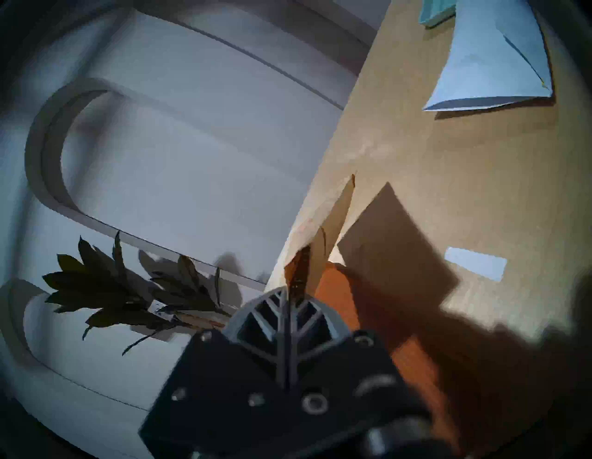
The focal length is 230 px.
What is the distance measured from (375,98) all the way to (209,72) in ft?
4.11

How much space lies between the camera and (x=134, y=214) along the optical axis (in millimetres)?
1303

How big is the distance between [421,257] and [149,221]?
5.026ft

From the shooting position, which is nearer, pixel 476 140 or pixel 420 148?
pixel 476 140

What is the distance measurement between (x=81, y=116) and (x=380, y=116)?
1767 millimetres

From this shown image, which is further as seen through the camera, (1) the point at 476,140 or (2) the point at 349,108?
(2) the point at 349,108

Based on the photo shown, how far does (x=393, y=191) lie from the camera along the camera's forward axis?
23.1 cm

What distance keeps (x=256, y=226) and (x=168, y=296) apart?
686mm

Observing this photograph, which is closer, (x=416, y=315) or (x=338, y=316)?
(x=338, y=316)

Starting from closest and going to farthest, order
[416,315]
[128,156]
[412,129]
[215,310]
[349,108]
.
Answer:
1. [416,315]
2. [412,129]
3. [349,108]
4. [215,310]
5. [128,156]

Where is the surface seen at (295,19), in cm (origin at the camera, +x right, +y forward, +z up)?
(2.4, 147.5, 159.3)

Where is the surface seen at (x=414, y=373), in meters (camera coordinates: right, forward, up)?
(0.081, 0.135, -0.097)

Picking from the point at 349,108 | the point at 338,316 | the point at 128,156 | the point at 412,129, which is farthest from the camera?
the point at 128,156

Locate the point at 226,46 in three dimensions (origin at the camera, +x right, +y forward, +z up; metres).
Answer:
(-0.397, 1.197, 1.090)

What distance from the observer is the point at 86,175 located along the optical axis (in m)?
1.19

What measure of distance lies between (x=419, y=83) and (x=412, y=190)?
0.16m

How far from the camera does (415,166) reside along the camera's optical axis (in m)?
0.21

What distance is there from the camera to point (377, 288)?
20.0 centimetres

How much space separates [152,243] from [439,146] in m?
1.55

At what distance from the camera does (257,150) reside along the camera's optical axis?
1326 mm

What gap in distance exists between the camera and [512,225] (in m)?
0.12

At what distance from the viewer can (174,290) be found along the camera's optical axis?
1.13m

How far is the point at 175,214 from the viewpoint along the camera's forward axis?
137.5cm
